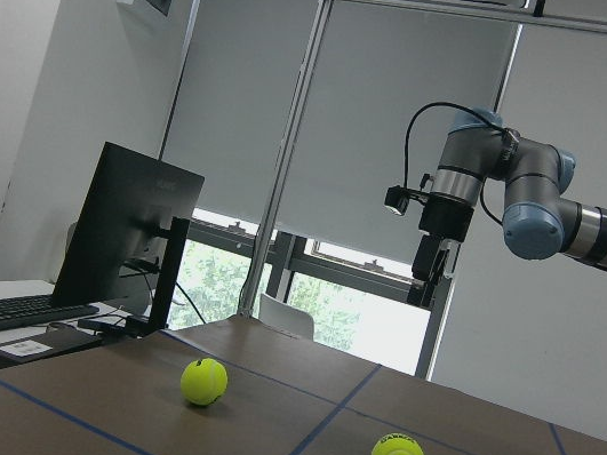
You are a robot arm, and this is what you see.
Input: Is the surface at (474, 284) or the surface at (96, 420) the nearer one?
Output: the surface at (96, 420)
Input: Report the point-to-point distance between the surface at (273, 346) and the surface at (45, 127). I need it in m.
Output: 1.56 metres
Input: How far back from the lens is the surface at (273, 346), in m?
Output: 1.20 metres
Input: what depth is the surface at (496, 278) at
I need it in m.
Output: 2.34 metres
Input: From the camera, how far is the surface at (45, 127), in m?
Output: 2.19 metres
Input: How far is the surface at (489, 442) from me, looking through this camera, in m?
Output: 0.96 metres
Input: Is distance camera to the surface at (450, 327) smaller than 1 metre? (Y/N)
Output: N
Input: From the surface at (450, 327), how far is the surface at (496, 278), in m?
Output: 0.30 metres
